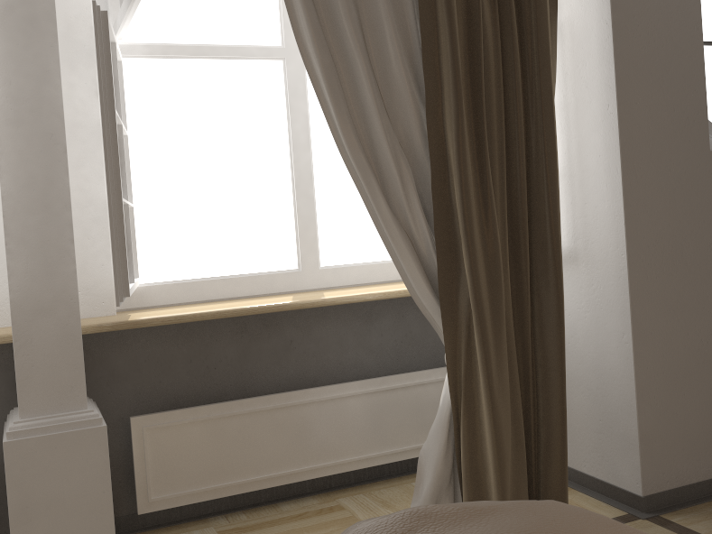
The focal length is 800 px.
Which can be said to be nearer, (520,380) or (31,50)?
(31,50)

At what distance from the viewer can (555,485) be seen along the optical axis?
8.90 ft

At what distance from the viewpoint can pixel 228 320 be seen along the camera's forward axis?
10.3ft

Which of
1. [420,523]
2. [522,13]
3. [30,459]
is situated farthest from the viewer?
[522,13]

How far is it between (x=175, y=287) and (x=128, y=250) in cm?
43

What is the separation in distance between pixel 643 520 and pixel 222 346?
1.64 m

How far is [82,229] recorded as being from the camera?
291cm

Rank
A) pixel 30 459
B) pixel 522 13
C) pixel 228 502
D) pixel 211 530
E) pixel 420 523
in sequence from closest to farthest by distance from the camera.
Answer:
pixel 420 523 < pixel 30 459 < pixel 522 13 < pixel 211 530 < pixel 228 502

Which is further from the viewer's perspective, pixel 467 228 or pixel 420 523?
pixel 467 228

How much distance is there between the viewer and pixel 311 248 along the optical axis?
3.36 meters

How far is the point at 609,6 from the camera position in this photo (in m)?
2.69

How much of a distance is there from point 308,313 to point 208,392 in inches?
19.6

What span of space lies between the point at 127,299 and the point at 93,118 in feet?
2.27

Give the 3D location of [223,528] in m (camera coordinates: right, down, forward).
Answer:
(-0.48, 0.95, 2.96)

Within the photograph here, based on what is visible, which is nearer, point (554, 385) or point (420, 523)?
point (420, 523)

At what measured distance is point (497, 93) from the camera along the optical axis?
2.68m

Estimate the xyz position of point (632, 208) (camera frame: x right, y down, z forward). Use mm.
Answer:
(952, -201, 2736)

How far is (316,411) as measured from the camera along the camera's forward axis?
3.16 meters

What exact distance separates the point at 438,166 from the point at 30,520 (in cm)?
167

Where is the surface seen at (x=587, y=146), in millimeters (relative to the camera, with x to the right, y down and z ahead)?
(837, -436, 2870)

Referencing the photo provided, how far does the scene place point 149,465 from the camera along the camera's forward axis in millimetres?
2918

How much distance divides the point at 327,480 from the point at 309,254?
925 mm

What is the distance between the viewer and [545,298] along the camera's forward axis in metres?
2.72
